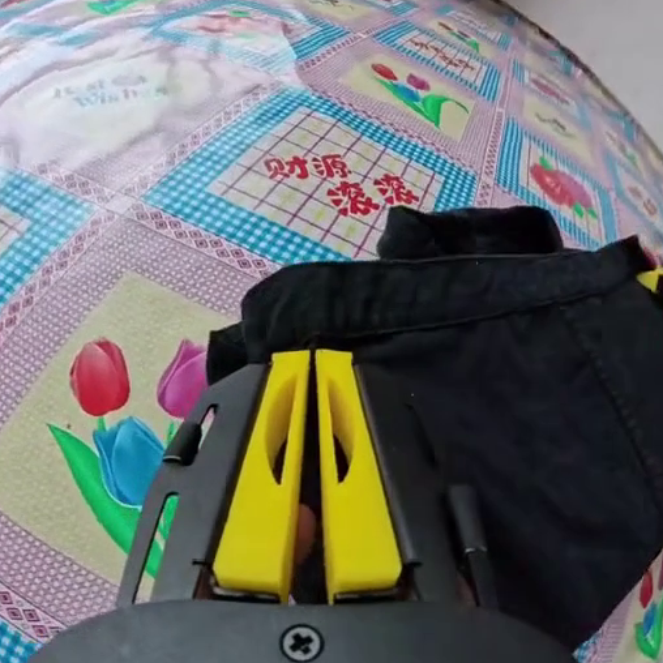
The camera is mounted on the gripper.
Input: Given 100cm, is the point at (524, 116) nearer the camera than that?
Output: yes
Input: How far is the point at (569, 112) from me, looking through this camera?
Output: 79.4cm
Input: How far off is the point at (56, 595) from whoever took this picture?
Output: 14.3cm
Input: Which is nearer to the camera, would you say: the point at (273, 124) or the point at (119, 175)?
Output: the point at (119, 175)
Input: ok so the point at (141, 430) and the point at (176, 285), which one is further away from the camera in this shot
Output: the point at (176, 285)
